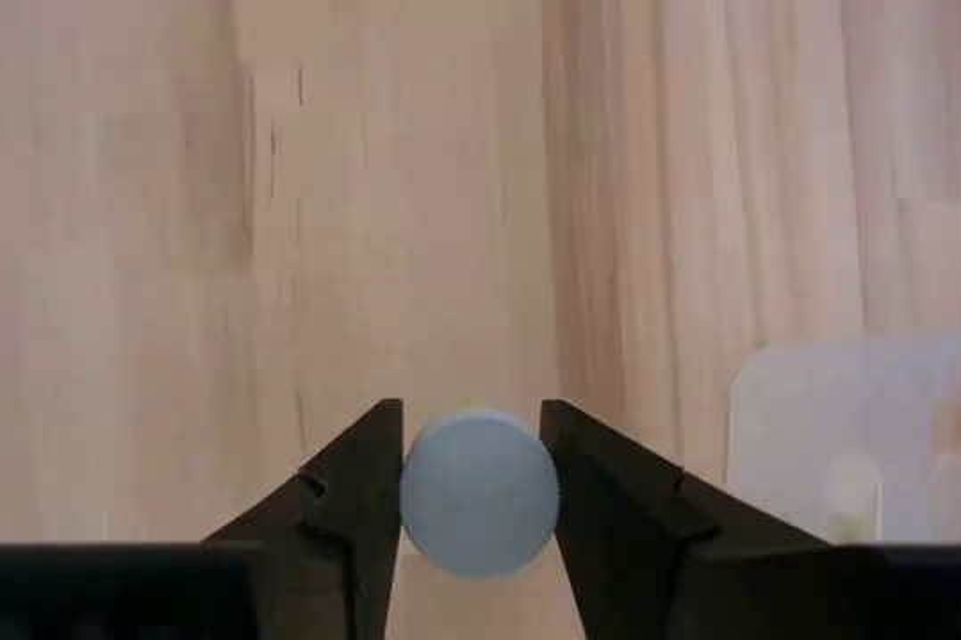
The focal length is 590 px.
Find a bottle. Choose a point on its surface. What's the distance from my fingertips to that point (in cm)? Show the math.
Where the fingertips would meet: pixel (481, 422), depth ≈ 10.9 cm
Bottle: pixel (478, 492), depth ≈ 9.6 cm
Forward = object depth - fingertip depth = 9.6 - 10.9 = -1.3 cm
Right of the fingertips ≈ -0.2 cm
Down from the fingertips ≈ 0.9 cm
Total distance = √(forward² + right² + down²) = √((-1.3)² + (-0.2)² + 0.9²) = 1.6 cm
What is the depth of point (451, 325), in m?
0.219
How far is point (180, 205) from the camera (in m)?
0.199
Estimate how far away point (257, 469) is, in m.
0.204
